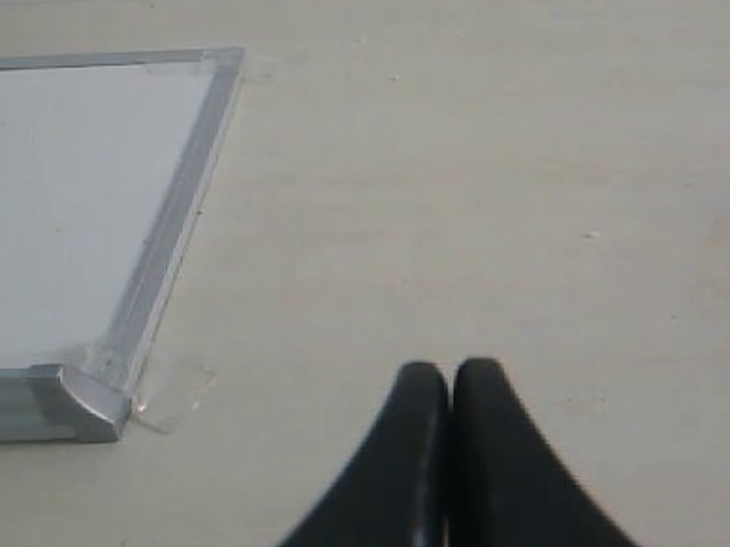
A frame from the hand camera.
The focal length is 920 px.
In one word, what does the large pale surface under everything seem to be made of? Wood
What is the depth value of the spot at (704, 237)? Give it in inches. 15.7 in
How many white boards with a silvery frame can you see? There is one, partly in view.
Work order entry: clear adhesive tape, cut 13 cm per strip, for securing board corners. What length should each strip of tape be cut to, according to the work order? 13 cm
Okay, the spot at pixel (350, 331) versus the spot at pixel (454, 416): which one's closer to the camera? The spot at pixel (454, 416)
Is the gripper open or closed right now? The gripper looks closed, or very nearly so.
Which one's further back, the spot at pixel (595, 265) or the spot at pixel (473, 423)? The spot at pixel (595, 265)
